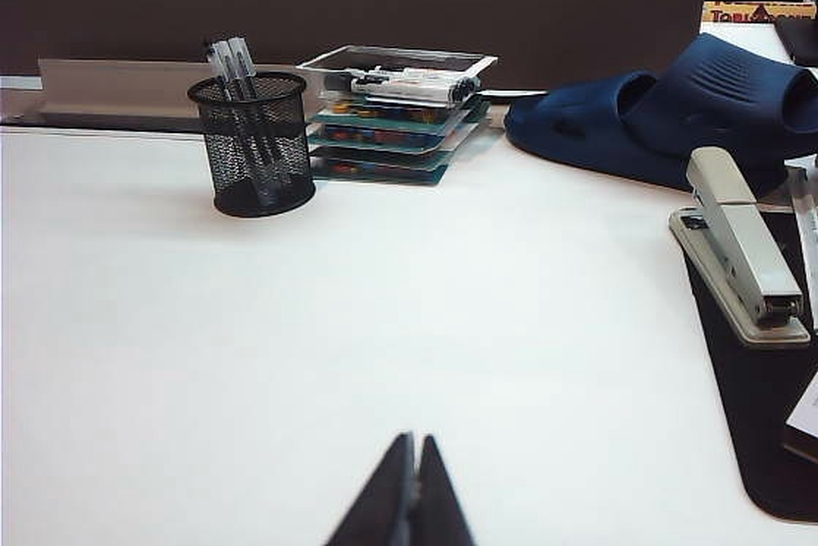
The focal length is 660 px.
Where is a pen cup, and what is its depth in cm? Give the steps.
Location: (255, 135)
Edge pixels: (248, 99), (264, 215)
Span in the image = sqrt((264 - 248)^2 + (215 - 99)^2) = 117 px
Actual span ≈ 9.6 cm
Depth = focal length * actual span / span in the image = 660 * 9.6 / 117 = 54.2 cm
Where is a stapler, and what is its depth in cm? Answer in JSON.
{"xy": [723, 234], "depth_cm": 42.4}
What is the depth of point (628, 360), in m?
0.373
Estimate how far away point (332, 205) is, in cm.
56.2
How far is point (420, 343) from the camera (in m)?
0.392
